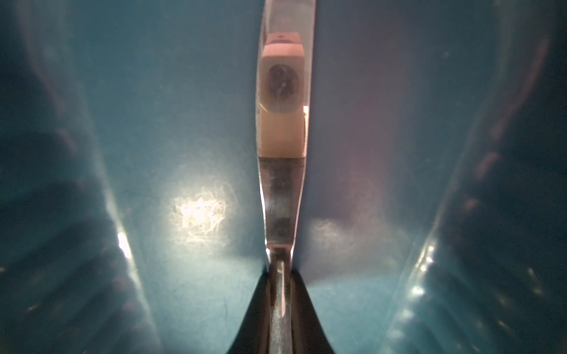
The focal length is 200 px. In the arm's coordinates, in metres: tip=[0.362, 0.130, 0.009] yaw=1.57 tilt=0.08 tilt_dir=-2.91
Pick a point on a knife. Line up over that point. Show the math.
Knife: at (281, 189)
Going straight down, the gripper lands at: (278, 286)
Gap right in the image ≈ 0.002 m
Gap up in the image ≈ 0.050 m
Image right, in the arm's axes = (cos(yaw), sin(yaw)) = (cos(1.57), sin(1.57)) = (0.001, 1.000)
Image up, in the arm's axes = (-sin(yaw), cos(yaw)) = (-1.000, 0.001)
Move = gap right * image right + gap up * image up = 0.002 * (0.001, 1.000) + 0.050 * (-1.000, 0.001) = (-0.050, 0.002) m
Goal = tip + move = (0.362, 0.130) + (-0.050, 0.002) = (0.312, 0.132) m
Length of the move = sqrt((-0.050)^2 + 0.002^2) = 0.050 m
Already lined up (within 0.02 m)? 0.050 >= 0.02, so no
